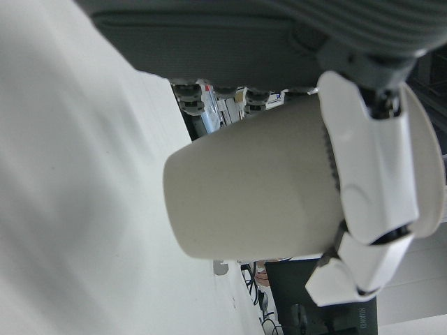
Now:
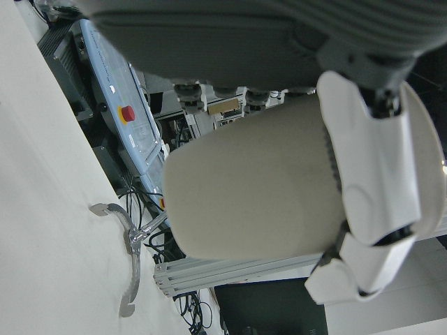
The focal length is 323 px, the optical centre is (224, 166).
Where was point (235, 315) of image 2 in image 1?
[284, 293]
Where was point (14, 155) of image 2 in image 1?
[141, 107]
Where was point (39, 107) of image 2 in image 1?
hidden
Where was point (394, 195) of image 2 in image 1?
moved
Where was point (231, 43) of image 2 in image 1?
on the gripper
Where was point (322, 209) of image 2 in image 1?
moved
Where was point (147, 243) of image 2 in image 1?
hidden
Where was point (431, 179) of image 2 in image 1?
moved
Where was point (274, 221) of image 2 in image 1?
moved
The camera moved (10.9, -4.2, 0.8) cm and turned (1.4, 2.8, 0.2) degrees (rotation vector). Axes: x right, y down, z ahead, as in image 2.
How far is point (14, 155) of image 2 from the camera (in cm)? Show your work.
In image 1: (141, 107)
Lens distortion: small
With the camera's turn undone = (141, 107) rotated by (-1.4, -2.8, -0.2) degrees = (124, 115)
Parallax in x = 124 − 14 = 110 px
Pixels from centre = 124 − 224 = -100 px
Depth = (focal length × move right − pixels from centre × move ahead) ÷ parallax = (323 × 10.9 − (-100) × 0.8) ÷ 110 = (3520.7 − (-80)) ÷ 110 = 3600.7 ÷ 110 = 32.7 cm
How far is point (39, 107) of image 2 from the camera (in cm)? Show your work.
In image 1: hidden, so can't triangulate
Depth by eye ≈ 38.7 cm
